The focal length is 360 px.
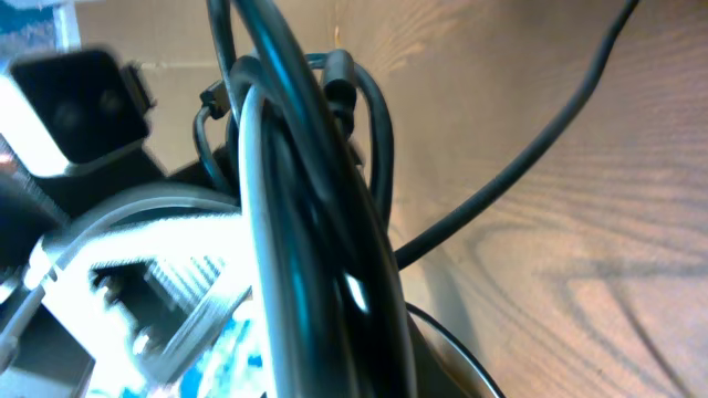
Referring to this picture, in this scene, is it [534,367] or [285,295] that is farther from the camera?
[534,367]

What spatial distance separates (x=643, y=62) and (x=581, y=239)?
4.01 inches

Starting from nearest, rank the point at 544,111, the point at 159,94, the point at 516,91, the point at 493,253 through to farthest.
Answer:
the point at 544,111
the point at 516,91
the point at 493,253
the point at 159,94

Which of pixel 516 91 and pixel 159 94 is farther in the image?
pixel 159 94

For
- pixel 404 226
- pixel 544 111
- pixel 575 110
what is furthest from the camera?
pixel 404 226

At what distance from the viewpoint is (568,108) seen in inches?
8.20

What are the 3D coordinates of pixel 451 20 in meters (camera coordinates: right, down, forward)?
(0.097, -0.169, 0.342)

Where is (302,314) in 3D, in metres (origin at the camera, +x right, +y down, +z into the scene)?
(-0.009, 0.021, 0.064)

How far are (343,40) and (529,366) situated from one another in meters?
0.75

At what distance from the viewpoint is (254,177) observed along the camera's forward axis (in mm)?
71

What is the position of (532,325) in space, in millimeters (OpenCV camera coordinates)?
(137, 97, 269)

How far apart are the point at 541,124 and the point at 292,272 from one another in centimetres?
23.2

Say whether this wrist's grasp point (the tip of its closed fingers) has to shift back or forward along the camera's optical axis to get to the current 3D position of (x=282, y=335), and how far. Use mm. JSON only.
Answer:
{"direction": "back", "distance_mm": 31}

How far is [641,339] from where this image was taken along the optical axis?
18.5 centimetres

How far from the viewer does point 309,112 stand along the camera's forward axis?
0.07 m

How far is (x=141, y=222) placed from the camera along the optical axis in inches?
4.88

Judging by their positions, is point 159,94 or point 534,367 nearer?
point 534,367

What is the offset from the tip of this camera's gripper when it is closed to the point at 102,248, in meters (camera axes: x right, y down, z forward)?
(-0.083, -0.018, 0.025)

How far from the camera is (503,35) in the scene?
26.9 cm

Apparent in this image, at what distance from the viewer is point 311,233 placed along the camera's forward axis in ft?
0.22

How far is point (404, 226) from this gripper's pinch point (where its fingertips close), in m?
0.45

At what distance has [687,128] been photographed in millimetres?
155

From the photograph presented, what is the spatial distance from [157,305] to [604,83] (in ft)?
0.78

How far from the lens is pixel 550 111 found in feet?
0.76

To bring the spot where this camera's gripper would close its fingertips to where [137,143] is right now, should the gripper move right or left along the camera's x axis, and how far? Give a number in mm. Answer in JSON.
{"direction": "left", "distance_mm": 91}

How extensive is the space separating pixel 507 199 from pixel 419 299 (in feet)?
0.86

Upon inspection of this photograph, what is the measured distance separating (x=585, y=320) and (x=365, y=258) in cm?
21.8
